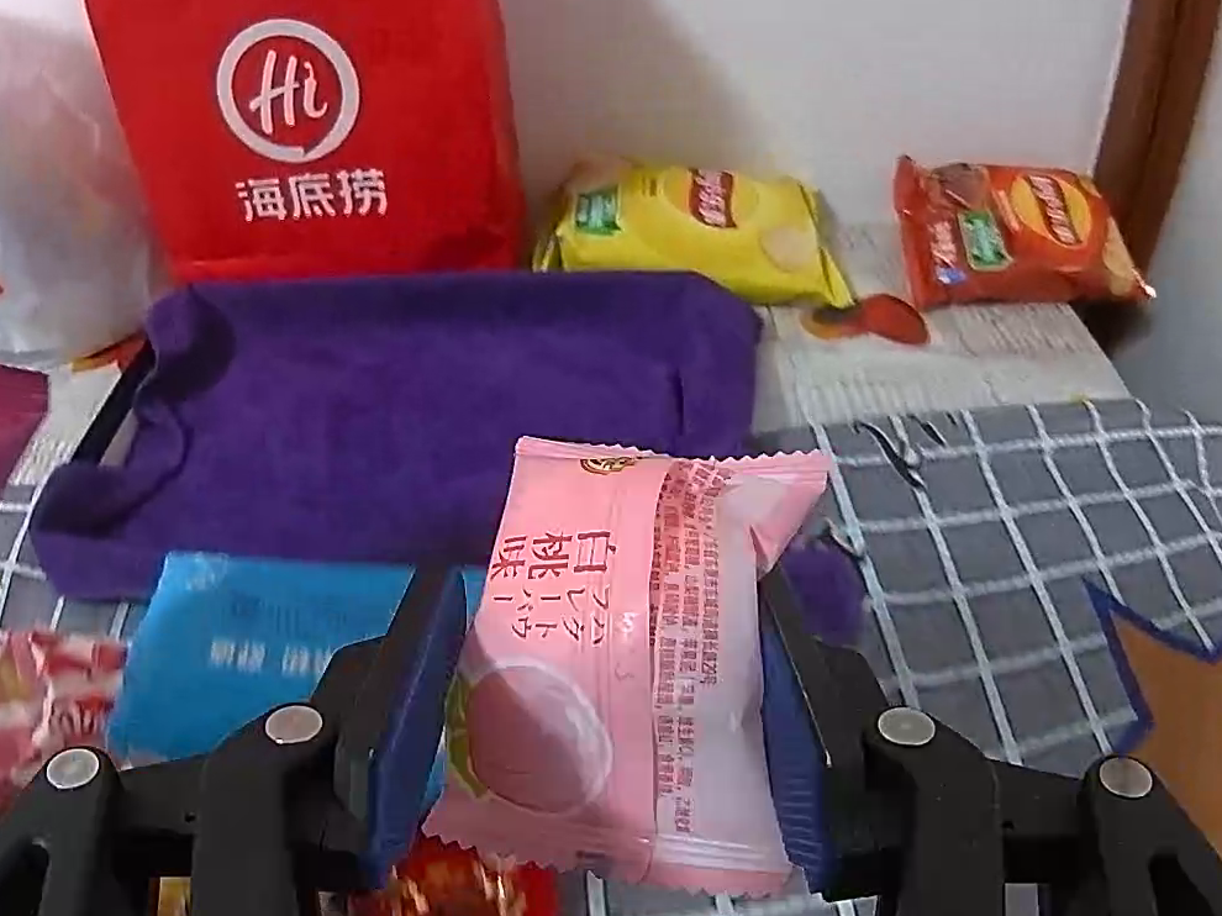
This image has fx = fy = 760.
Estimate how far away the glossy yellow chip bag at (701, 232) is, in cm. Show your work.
Physical size ≈ 16.7 cm
Opposite edges: (556, 217), (826, 246)
Size in pixels = √((826 − 556)² + (246 − 217)²) = 272 px
Distance = focal length × physical size ÷ size in pixels = 760 × 16.7 ÷ 272 = 46.7 cm
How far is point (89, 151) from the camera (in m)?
0.398
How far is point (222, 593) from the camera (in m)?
0.242
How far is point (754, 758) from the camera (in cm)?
9.1
